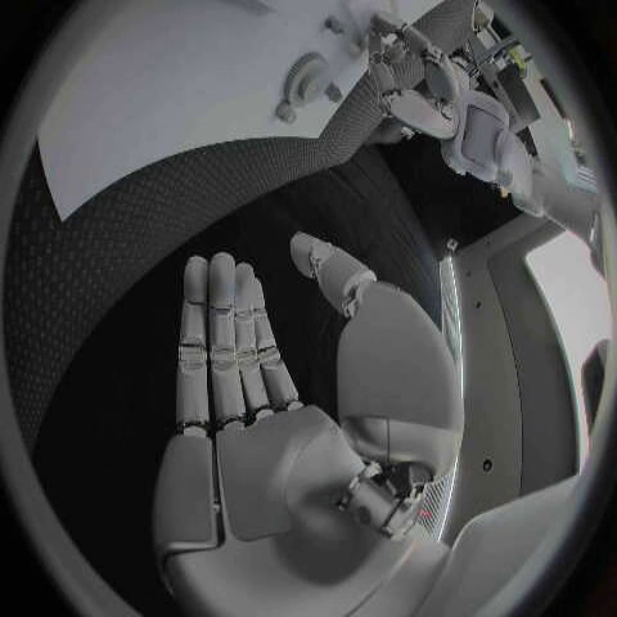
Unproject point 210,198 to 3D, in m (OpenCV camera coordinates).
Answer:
(-0.127, -0.120, 0.201)

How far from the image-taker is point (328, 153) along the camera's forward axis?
428 millimetres

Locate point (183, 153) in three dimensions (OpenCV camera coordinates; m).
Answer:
(-0.111, -0.114, 0.113)

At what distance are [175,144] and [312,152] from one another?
33.8 cm

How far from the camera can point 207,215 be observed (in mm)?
225

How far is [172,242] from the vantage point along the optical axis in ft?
0.64

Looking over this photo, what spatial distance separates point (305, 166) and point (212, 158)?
30.4cm

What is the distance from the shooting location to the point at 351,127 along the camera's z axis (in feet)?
1.23

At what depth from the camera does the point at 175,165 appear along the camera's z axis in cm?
11.5

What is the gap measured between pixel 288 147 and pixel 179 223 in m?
0.21

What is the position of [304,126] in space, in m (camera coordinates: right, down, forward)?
(0.002, -0.240, 0.228)

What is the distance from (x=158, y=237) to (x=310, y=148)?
329 millimetres

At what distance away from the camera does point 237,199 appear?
26.7 centimetres

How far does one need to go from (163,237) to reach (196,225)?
5.8 centimetres

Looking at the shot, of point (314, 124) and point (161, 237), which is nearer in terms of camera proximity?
point (161, 237)

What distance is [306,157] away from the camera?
348 mm

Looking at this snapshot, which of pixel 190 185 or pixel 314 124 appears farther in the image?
pixel 314 124

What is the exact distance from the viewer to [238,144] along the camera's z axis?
165 mm

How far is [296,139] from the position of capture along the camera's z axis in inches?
9.94

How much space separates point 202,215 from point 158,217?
79 mm
